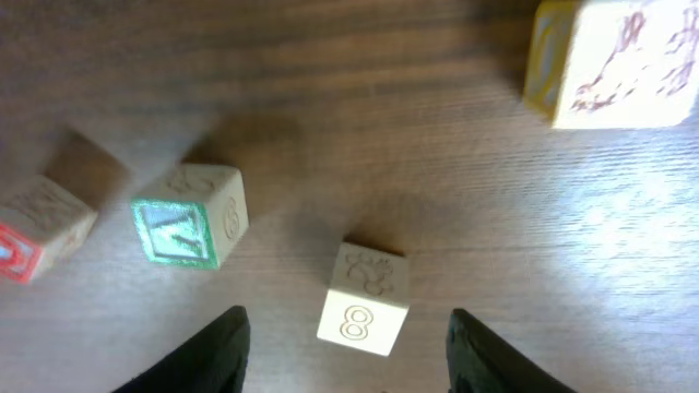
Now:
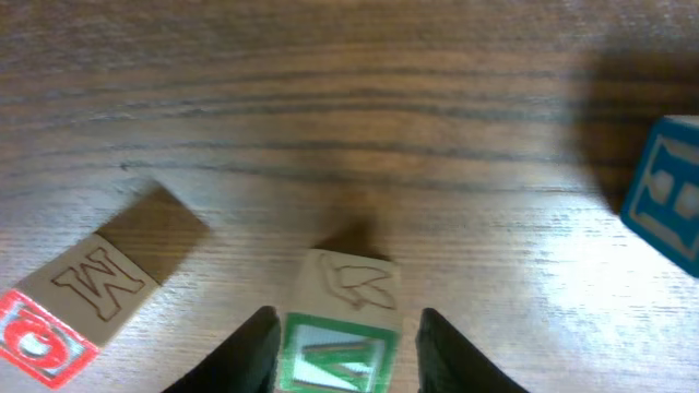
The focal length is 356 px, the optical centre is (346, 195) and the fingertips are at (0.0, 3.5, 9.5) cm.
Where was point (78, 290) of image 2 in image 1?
[24, 211]
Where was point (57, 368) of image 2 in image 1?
[18, 266]
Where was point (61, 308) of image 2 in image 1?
[11, 222]
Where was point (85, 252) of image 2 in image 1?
[29, 186]
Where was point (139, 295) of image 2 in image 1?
[76, 216]
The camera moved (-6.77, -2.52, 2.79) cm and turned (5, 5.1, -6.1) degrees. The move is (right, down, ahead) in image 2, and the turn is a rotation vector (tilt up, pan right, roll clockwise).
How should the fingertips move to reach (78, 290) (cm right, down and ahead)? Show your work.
Same point in image 1: (24, 211)
Lens distortion: small
Without the rotation = (24, 211) rotated by (-5, -5.1, 6.1) degrees = (-42, 206)
Parallax in x = -42 - 78 = -120 px
Pixels from centre = -42 - 346 = -388 px
Depth = (focal length * move right - pixels from centre * move ahead) / parallax = (356 * (-6.77) - (-388) * 2.79) / (-120) = (-2410.12 - (-1082.52)) / (-120) = -1327.6 / (-120) = 11.1 cm
Right of the camera = (x - centre x) * depth / focal length = (78 - 346) * 11.1 / 356 = -8.4 cm
Down from the camera = (y - centre y) * depth / focal length = (290 - 195) * 11.1 / 356 = 3.0 cm
Offset = (right, down, depth) - fingertips = (-8.4, 3.0, 11.1) - (0.0, 3.5, 9.5) = (-8.4, -0.5, 1.6) cm
If I closed now, would that point be between the fingertips? no
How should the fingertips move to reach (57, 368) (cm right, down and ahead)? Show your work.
Same point in image 1: (18, 266)
Lens distortion: small
Without the rotation = (18, 266) rotated by (-5, -5.1, 6.1) degrees = (-61, 266)
Parallax in x = -61 - 57 = -118 px
Pixels from centre = -61 - 346 = -407 px
Depth = (focal length * move right - pixels from centre * move ahead) / parallax = (356 * (-6.77) - (-407) * 2.79) / (-118) = (-2410.12 - (-1135.53)) / (-118) = -1274.59 / (-118) = 10.8 cm
Right of the camera = (x - centre x) * depth / focal length = (57 - 346) * 10.8 / 356 = -8.8 cm
Down from the camera = (y - centre y) * depth / focal length = (368 - 195) * 10.8 / 356 = 5.2 cm
Offset = (right, down, depth) - fingertips = (-8.8, 5.2, 10.8) - (0.0, 3.5, 9.5) = (-8.8, 1.7, 1.3) cm
If I closed now, would that point be between the fingertips? no
